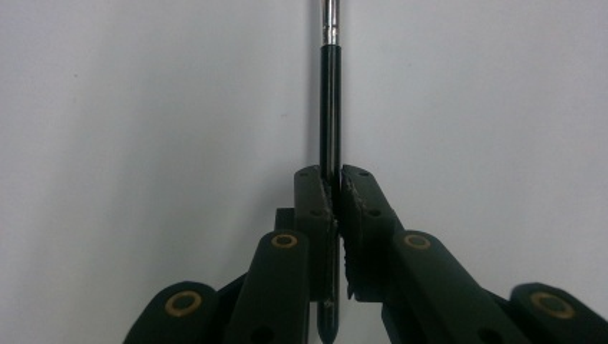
(1) What distance separates the thin black makeup brush @ 329,108 from the camera? No need to be exact.
Solution: 114 millimeters
(2) What distance separates the surface at 475,138 from the camera? No need to be exact.
Solution: 120 millimeters
(3) What distance separates the surface at 449,141 from the camera? No need to be exact.
Solution: 120 millimeters
(4) What distance separates the surface at 45,154 from the camera? No need to be exact.
Solution: 122 millimeters
(5) What distance separates the surface at 221,102 from the camera? No need to be exact.
Solution: 122 millimeters
